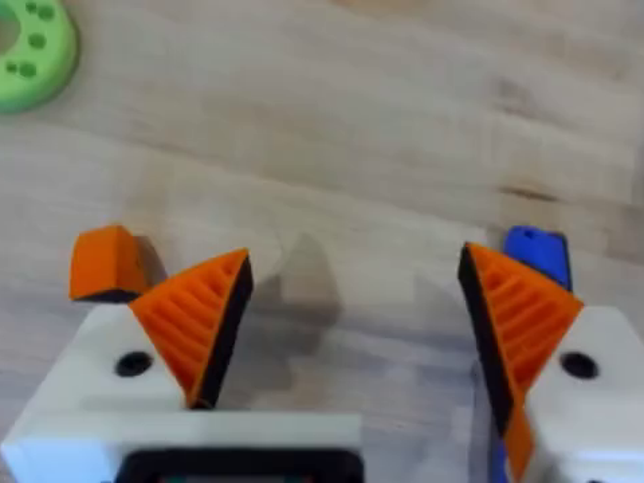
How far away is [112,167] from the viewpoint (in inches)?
12.49

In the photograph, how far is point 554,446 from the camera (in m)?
0.118

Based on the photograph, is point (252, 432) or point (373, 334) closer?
point (252, 432)

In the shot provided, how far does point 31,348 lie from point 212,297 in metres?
0.180

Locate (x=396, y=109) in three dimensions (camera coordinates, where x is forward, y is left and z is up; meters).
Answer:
(0.354, -0.054, 0.096)

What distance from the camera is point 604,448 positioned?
4.65 inches

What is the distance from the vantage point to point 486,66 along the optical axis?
0.371 meters

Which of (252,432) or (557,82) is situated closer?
(252,432)

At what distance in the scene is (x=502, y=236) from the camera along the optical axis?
0.355 metres

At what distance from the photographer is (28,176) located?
308mm

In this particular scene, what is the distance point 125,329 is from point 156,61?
0.228 m

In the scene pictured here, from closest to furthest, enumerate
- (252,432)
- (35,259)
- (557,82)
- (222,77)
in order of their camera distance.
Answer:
(252,432), (35,259), (222,77), (557,82)

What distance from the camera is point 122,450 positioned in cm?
11.9

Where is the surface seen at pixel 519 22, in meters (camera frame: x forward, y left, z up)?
(0.381, -0.157, 0.174)

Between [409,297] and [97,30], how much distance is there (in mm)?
274

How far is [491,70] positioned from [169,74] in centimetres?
23.7

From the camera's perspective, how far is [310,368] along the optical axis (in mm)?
320

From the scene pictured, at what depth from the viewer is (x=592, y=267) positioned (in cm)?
36.4

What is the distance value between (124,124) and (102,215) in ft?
0.200

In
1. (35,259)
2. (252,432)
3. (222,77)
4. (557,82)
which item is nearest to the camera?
(252,432)

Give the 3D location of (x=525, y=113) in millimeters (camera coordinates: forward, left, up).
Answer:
(371, -157, 99)

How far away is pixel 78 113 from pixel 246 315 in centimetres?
16.8

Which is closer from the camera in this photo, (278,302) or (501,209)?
(278,302)
